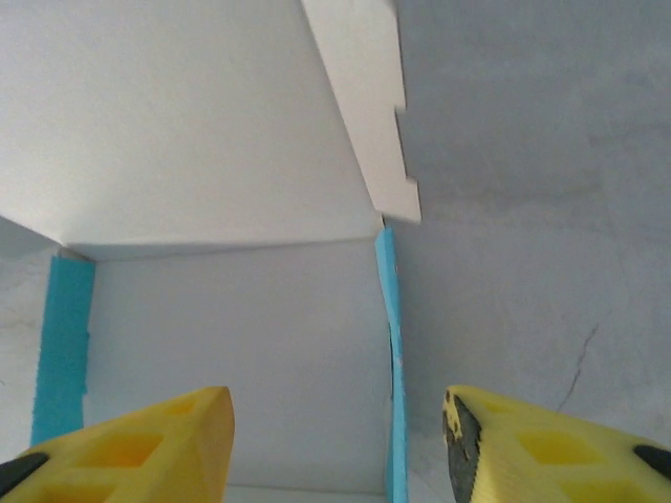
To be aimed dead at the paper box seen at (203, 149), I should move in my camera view up.
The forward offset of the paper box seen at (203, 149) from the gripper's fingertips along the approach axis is 0.082 metres.
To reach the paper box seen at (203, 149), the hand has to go left.
